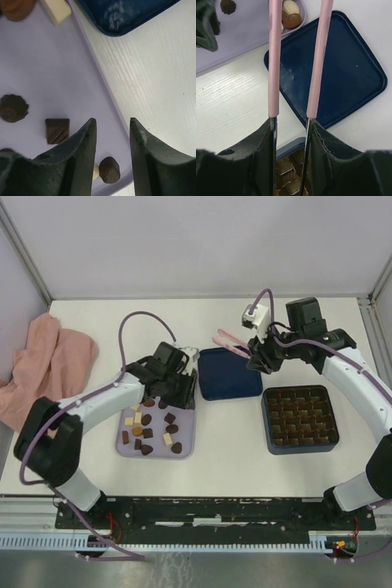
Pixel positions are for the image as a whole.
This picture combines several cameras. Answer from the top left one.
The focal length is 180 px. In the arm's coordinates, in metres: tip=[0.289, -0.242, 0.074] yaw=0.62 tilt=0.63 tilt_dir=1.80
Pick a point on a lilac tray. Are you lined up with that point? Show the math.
Lilac tray: pixel (61, 73)
Spot straight below the gripper: (98, 98)
Error right in the picture ≈ -0.039 m
Error up in the picture ≈ 0.031 m
Picture right, in the arm's axes = (cos(yaw), sin(yaw)) = (cos(0.62), sin(0.62)) = (0.814, 0.581)
Picture up, in the arm's axes = (-sin(yaw), cos(yaw)) = (-0.581, 0.814)
Move = error right × picture right + error up × picture up = -0.039 × (0.814, 0.581) + 0.031 × (-0.581, 0.814) = (-0.050, 0.003) m
New position = tip + move = (0.289, -0.242) + (-0.050, 0.003) = (0.239, -0.239) m
Length of the move = √((-0.050)² + 0.003²) = 0.050 m
Lined up (within 0.02 m)? 0.050 ≥ 0.02, so no
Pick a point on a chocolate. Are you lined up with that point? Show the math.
Chocolate: pixel (12, 108)
Spot straight below the gripper: (98, 98)
Error right in the picture ≈ -0.089 m
Error up in the picture ≈ 0.001 m
Picture right, in the arm's axes = (cos(yaw), sin(yaw)) = (cos(0.62), sin(0.62)) = (0.814, 0.581)
Picture up, in the arm's axes = (-sin(yaw), cos(yaw)) = (-0.581, 0.814)
Move = error right × picture right + error up × picture up = -0.089 × (0.814, 0.581) + 0.001 × (-0.581, 0.814) = (-0.073, -0.051) m
New position = tip + move = (0.289, -0.242) + (-0.073, -0.051) = (0.216, -0.293) m
Length of the move = √((-0.073)² + (-0.051)²) = 0.089 m
Lined up (within 0.02 m)? 0.089 ≥ 0.02, so no
